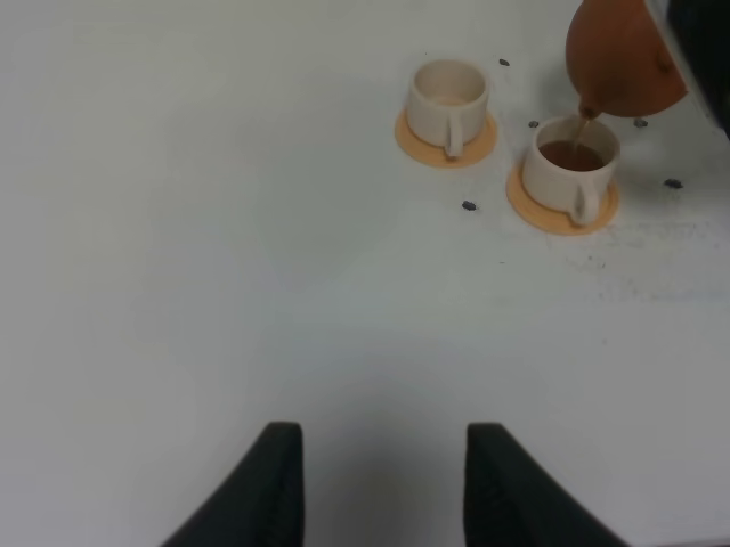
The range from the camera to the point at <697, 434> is 383 mm.
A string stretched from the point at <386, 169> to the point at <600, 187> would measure 153 mm.
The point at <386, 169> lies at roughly 520 mm from the camera.
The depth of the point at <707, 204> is 492 mm.
